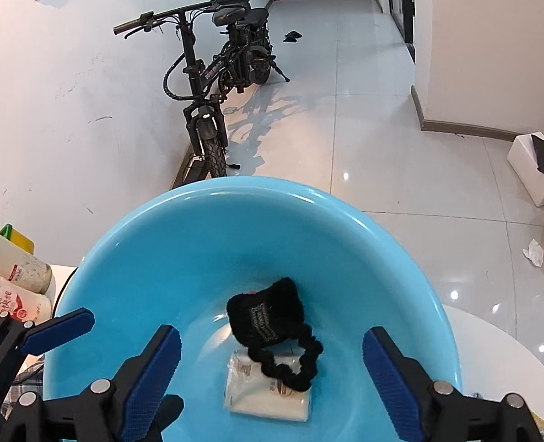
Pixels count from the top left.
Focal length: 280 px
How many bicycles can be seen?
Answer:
There is one bicycle.
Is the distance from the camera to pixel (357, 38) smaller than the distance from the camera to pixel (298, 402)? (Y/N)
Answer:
N
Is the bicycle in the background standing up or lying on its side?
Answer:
The bicycle is standing up.
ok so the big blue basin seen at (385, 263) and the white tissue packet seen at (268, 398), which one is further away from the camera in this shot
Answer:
The white tissue packet
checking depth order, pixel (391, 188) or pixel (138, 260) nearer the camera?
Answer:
Pixel (138, 260)
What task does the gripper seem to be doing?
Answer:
Picking items from or placing them in a basin
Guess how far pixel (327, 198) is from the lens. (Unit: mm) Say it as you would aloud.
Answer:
One hundred sixty-seven millimetres
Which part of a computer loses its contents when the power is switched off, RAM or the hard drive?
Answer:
RAM
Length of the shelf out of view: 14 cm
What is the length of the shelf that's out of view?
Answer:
The shelf is 14 cm long.
